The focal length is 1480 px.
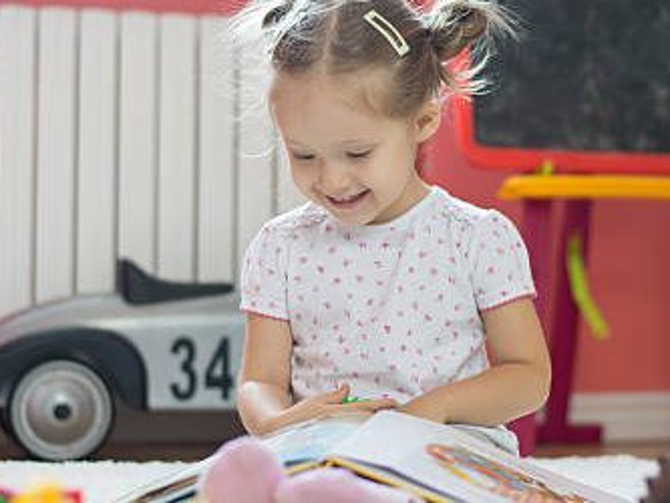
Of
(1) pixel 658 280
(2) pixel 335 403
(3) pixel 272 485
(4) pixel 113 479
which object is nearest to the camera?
(3) pixel 272 485

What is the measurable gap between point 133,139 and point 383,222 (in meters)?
1.25

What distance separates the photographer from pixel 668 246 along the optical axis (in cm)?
270

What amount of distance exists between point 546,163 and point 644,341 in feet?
1.89

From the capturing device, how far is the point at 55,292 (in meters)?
2.42

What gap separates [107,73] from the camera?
2449 millimetres

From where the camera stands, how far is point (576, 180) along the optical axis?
2.21 meters

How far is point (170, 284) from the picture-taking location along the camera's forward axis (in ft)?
7.62

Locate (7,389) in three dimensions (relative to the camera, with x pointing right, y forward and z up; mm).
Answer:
(-491, 2226, -207)

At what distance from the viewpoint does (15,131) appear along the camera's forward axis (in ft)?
7.91

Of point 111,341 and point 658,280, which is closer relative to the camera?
point 111,341

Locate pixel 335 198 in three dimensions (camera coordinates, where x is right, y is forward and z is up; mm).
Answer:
(0, 1170, 42)

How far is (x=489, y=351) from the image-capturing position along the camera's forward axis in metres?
1.26

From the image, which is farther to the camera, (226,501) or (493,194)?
(493,194)

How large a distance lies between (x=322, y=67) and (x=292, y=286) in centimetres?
22

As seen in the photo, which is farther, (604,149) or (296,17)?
(604,149)

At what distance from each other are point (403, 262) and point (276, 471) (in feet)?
1.35

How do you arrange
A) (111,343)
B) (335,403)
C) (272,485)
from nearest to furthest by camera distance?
(272,485)
(335,403)
(111,343)

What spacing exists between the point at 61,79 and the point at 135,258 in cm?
32

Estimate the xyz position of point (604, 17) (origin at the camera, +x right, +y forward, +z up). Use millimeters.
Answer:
(431, 2356, 375)

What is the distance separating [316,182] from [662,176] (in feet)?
4.27

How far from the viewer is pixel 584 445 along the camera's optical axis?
2481 mm

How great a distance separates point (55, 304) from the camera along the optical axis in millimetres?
2286
